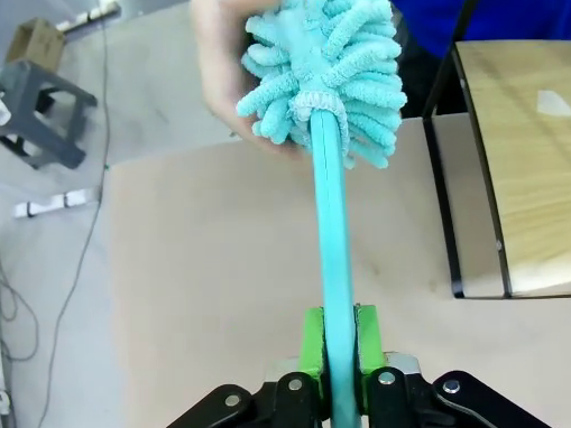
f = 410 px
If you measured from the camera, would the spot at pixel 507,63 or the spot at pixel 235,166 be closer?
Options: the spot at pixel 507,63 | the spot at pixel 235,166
the spot at pixel 507,63
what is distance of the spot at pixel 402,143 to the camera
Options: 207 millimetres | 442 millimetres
442 millimetres
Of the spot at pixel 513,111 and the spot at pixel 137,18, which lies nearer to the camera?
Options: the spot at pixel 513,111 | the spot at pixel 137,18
the spot at pixel 513,111
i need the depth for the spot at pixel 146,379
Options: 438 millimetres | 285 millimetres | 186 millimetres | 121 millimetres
438 millimetres
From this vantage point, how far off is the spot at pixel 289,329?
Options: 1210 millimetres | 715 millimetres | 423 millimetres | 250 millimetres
423 millimetres
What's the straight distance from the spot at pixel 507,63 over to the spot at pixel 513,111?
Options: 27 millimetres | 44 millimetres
44 millimetres
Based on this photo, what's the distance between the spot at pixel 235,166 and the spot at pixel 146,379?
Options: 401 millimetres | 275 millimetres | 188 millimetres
275 millimetres
